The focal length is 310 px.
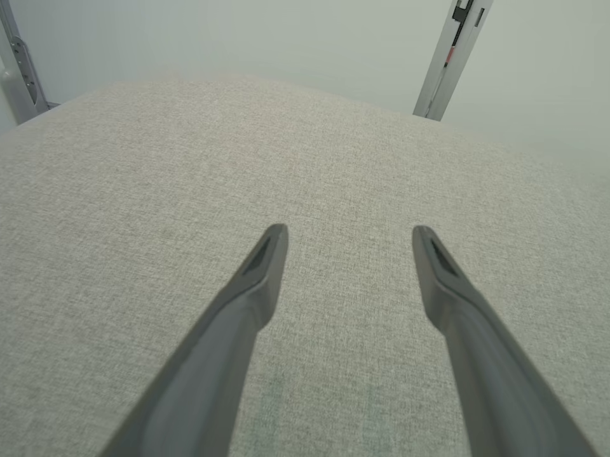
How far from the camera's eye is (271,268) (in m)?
0.087

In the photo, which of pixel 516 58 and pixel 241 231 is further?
pixel 516 58

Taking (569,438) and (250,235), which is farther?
(250,235)

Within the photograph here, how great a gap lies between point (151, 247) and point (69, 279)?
43 mm

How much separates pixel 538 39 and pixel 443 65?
0.200 metres

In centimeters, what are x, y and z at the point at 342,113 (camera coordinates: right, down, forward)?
(4.6, -14.1, 37.1)

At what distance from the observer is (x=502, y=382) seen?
55 mm

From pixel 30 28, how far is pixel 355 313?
1077 millimetres

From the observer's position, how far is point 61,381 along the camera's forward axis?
150mm

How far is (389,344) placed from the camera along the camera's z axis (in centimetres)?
17.1

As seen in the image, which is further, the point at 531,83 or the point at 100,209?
the point at 531,83

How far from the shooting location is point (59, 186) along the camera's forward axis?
9.06 inches

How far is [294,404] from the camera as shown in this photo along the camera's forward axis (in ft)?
0.494

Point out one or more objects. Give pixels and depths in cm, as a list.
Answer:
- table (124,191): 23.0 cm

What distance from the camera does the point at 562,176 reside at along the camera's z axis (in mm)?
332

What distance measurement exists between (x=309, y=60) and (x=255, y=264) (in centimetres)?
73.4

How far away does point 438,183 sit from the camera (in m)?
0.278

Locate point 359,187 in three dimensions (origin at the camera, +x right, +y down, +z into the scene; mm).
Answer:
(47, -35, 259)
